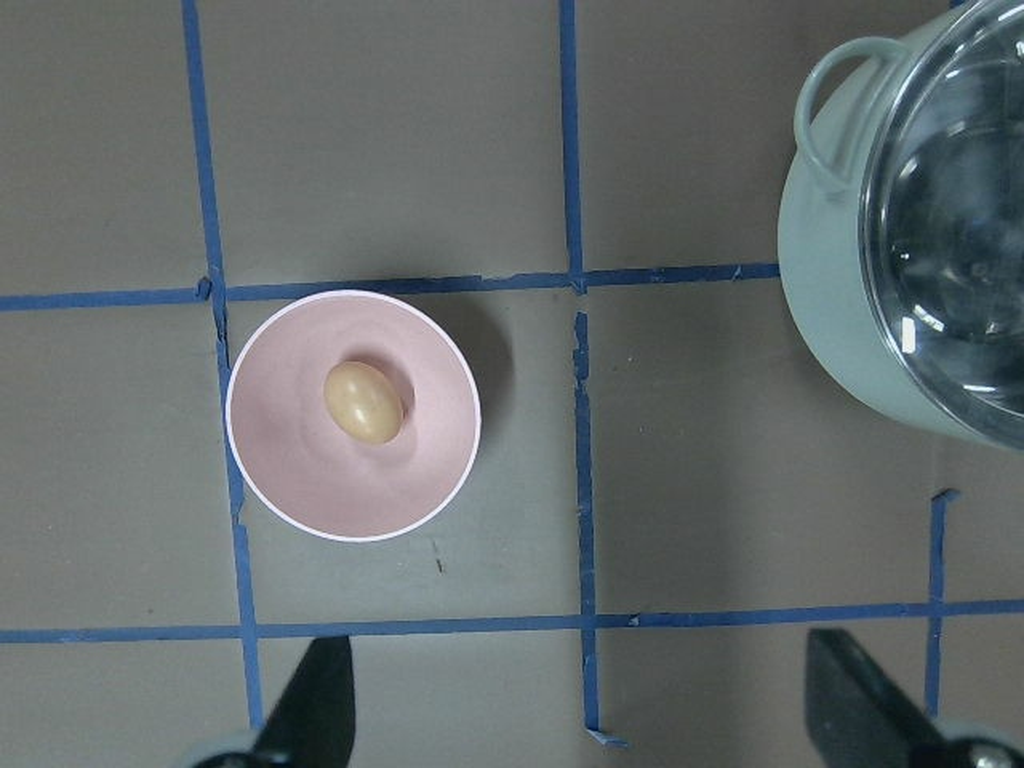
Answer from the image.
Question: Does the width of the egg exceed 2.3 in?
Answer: no

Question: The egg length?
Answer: 2.3 in

